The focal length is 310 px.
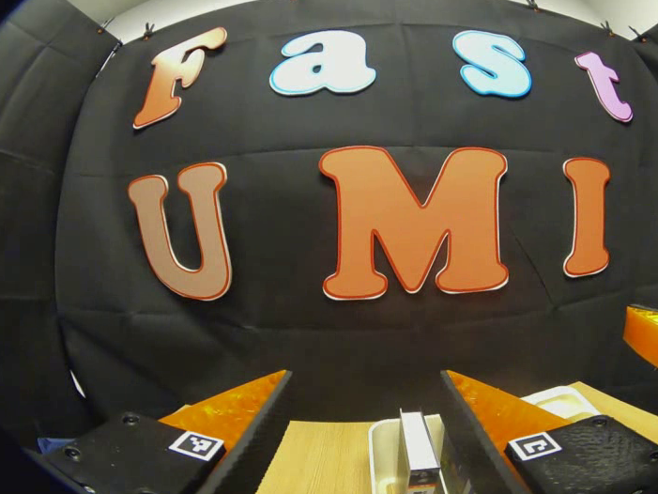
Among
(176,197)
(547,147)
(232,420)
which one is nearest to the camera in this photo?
(232,420)

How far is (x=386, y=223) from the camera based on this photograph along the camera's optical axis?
1.818 feet

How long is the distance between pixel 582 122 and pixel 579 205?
24.1cm

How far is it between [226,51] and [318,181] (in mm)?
484

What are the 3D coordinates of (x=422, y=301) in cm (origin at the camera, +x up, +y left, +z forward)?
(-12.8, -18.8, 57.8)

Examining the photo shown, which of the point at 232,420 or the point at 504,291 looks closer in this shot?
the point at 232,420

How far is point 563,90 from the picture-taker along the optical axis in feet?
1.493

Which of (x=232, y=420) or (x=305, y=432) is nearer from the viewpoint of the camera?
(x=232, y=420)

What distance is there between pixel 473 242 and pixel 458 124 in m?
0.274

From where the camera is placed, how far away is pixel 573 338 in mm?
512

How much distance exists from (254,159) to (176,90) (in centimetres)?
35.0

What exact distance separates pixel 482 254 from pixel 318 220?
1.099 ft

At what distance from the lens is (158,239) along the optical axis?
0.640m

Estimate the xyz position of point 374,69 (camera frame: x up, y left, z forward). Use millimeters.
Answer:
(426, -86, 525)

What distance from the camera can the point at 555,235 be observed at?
1.667ft

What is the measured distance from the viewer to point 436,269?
0.558 m

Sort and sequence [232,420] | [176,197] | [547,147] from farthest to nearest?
[176,197] > [547,147] > [232,420]

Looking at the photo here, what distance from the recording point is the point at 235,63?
574mm

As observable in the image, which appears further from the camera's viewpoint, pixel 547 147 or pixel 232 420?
pixel 547 147

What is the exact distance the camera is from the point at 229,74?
1.895 feet

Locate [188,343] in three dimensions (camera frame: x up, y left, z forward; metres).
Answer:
(-0.277, 0.364, 0.671)

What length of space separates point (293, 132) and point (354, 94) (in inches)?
6.07

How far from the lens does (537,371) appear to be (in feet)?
1.797
